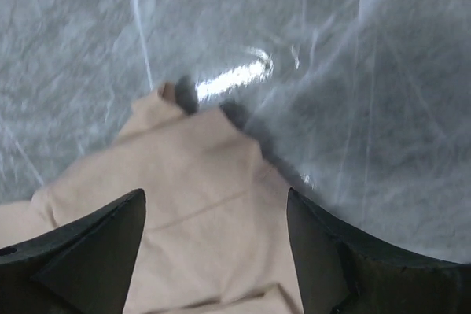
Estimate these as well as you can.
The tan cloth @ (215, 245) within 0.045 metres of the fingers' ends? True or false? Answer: False
